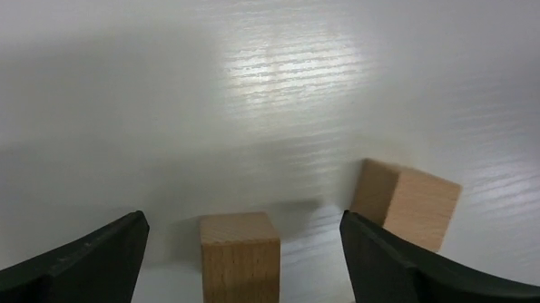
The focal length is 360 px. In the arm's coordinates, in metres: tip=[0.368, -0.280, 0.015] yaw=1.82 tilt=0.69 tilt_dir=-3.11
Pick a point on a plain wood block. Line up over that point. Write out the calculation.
Plain wood block: at (240, 243)
Spot straight below the gripper: (240, 220)
Gap right in the image ~ -0.004 m
Gap up in the image ~ -0.002 m
Image right, in the arm's axes = (cos(yaw), sin(yaw)) = (cos(1.82), sin(1.82)) = (-0.247, 0.969)
Image up, in the arm's axes = (-sin(yaw), cos(yaw)) = (-0.969, -0.247)
Move = gap right * image right + gap up * image up = -0.004 * (-0.247, 0.969) + (-0.002) * (-0.969, -0.247) = (0.003, -0.003) m
Target = tip + move = (0.368, -0.280) + (0.003, -0.003) = (0.371, -0.283) m
Length of the move = sqrt(0.003**2 + (-0.003)**2) = 0.004 m
Lined up before the move (within 0.02 m)? 0.004 < 0.02, so yes
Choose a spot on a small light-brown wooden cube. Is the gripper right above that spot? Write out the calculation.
Small light-brown wooden cube: at (411, 202)
Spot straight below the gripper: (240, 220)
Gap right in the image ~ 0.064 m
Gap up in the image ~ 0.009 m
Image right, in the arm's axes = (cos(yaw), sin(yaw)) = (cos(1.82), sin(1.82)) = (-0.247, 0.969)
Image up, in the arm's axes = (-sin(yaw), cos(yaw)) = (-0.969, -0.247)
Move = gap right * image right + gap up * image up = 0.064 * (-0.247, 0.969) + 0.009 * (-0.969, -0.247) = (-0.025, 0.060) m
Target = tip + move = (0.368, -0.280) + (-0.025, 0.060) = (0.343, -0.220) m
Length of the move = sqrt((-0.025)**2 + 0.060**2) = 0.065 m
Lined up (within 0.02 m)? 0.065 >= 0.02, so no
